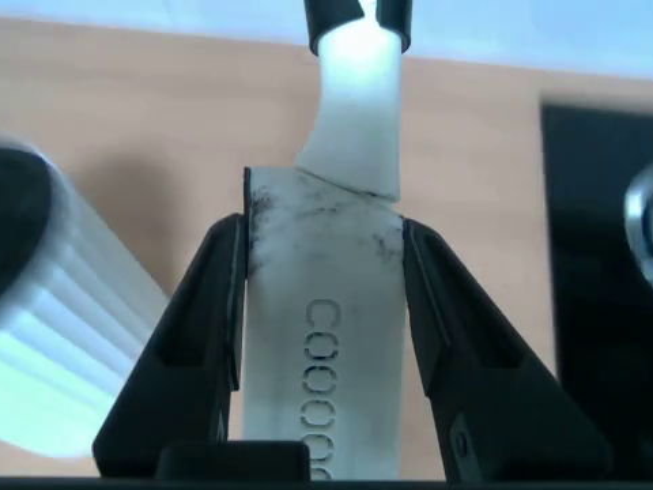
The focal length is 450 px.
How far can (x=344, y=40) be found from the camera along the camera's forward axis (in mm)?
133

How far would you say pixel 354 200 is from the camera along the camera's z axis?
5.11 inches

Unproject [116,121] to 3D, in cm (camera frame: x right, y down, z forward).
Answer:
(-27.2, -16.0, 55.1)

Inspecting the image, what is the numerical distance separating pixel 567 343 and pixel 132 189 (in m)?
0.480

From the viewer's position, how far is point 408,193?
50.4 cm

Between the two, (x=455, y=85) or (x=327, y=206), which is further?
(x=455, y=85)

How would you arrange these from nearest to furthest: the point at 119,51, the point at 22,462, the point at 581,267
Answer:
the point at 22,462
the point at 581,267
the point at 119,51

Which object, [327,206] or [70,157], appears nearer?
[327,206]

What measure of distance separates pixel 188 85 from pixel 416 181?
33.0 cm

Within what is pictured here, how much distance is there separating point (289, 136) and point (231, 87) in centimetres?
11.8

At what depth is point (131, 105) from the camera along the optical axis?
566mm

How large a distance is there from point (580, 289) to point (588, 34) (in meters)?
0.284

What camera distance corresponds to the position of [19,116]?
564 mm

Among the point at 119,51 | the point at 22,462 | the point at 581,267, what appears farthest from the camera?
the point at 119,51

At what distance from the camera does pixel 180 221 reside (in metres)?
0.485

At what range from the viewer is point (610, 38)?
50.4 cm

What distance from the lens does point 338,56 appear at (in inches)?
5.25

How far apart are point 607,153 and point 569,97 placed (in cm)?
8.1

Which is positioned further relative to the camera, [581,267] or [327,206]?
[581,267]

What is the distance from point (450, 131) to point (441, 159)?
0.041 meters

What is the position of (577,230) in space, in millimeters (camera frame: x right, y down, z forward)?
(254, -14, 470)

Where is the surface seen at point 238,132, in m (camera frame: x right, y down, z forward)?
(-0.110, -0.140, 0.543)

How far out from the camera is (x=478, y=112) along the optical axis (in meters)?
0.544
